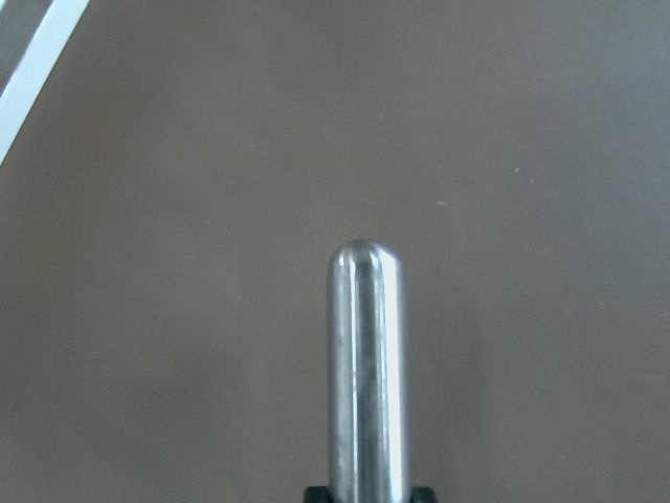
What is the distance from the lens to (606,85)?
0.191m

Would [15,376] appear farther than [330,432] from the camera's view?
Yes

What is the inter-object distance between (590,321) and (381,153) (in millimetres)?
101

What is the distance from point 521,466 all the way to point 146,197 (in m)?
0.175

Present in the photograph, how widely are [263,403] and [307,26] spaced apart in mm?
150

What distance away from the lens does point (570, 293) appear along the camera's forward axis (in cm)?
18.3

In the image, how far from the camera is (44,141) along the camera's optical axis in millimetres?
196

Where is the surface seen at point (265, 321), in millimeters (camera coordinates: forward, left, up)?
(186, 27, -25)

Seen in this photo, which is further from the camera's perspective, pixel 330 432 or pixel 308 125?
pixel 308 125

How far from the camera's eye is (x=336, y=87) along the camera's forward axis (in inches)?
7.65

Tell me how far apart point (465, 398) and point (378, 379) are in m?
0.043

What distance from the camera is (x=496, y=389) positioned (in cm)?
18.0

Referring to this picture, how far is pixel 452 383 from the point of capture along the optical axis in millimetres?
181

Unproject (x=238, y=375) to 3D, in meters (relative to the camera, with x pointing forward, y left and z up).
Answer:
(0.184, 0.037, -0.046)

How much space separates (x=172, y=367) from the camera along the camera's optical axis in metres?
0.185

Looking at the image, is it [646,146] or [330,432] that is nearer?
[330,432]

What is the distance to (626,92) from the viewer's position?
7.50 inches

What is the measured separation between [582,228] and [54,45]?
0.731 feet

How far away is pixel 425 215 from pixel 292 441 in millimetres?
99

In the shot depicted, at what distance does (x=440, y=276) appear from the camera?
0.185m

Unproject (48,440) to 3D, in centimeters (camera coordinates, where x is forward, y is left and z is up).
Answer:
(18.3, 10.8, -7.0)
